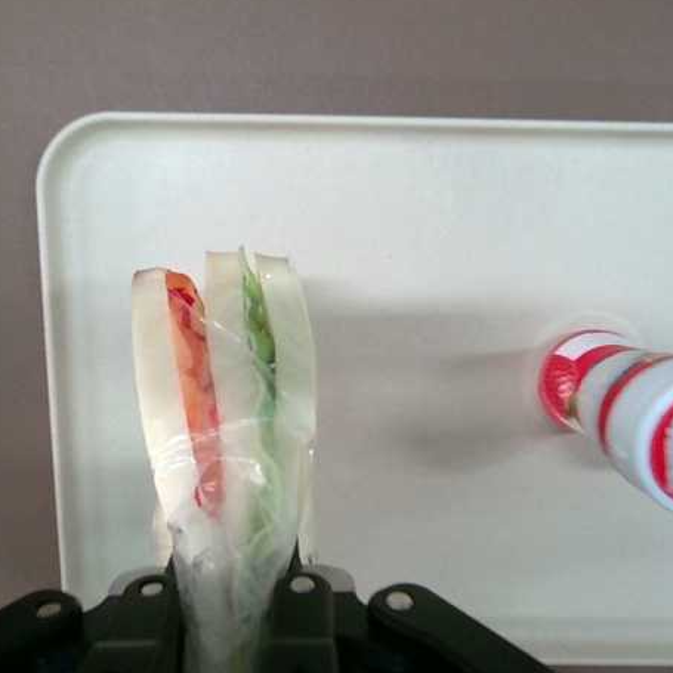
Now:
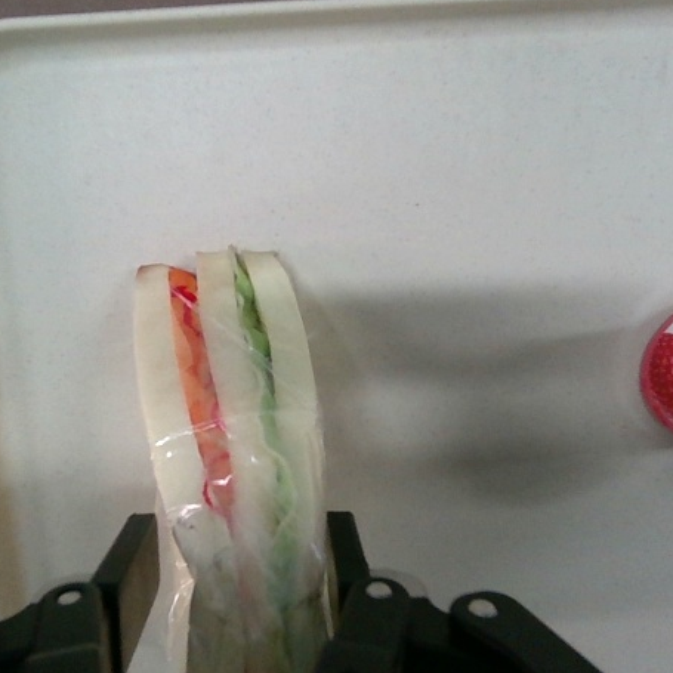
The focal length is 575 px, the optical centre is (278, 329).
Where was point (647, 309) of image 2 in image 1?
[544, 337]
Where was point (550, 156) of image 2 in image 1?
[483, 228]
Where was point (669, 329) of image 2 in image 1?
[557, 351]
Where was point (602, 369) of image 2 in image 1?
[513, 377]
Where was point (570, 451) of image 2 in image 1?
[489, 435]
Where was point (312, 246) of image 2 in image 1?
[315, 282]
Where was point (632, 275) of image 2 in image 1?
[535, 313]
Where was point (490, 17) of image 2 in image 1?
[446, 132]
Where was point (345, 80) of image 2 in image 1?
[344, 168]
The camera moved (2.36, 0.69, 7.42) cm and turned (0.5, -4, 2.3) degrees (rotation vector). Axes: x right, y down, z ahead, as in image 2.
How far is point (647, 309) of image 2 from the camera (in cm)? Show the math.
Same point in image 1: (544, 337)
Lens distortion: small
With the camera's turn undone = (544, 337) rotated by (-0.5, 4, -2.3) degrees = (595, 331)
Shift in x = 595 - 647 = -52 px
Pixels from centre = 595 - 278 = 317 px
Depth = (focal length × move right - pixels from centre × move ahead) / shift = (575 × 2.36 - 317 × 7.42) / (-52) = (1357 - 2352.14) / (-52) = -995.14 / (-52) = 19.1 cm
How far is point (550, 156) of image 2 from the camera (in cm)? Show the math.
Same point in image 1: (483, 228)
Lens distortion: small
With the camera's turn undone = (483, 228) rotated by (-0.5, 4, -2.3) degrees = (525, 221)
Shift in y = 221 - 156 = 65 px
Pixels from centre = 221 - 329 = -108 px
Depth = (focal length × move down - pixels from centre × move ahead) / shift = (575 × 0.69 - (-108) × 7.42) / 65 = (396.75 - (-801.36)) / 65 = 1198.11 / 65 = 18.4 cm
